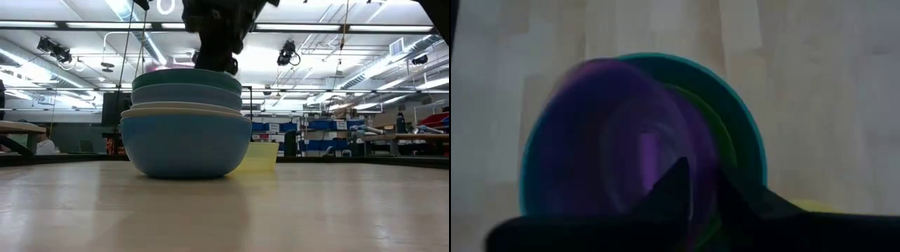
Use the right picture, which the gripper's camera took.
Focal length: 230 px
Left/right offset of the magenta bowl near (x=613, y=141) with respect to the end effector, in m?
0.050m to the left.
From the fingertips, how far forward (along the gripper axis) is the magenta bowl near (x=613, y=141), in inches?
1.3in.
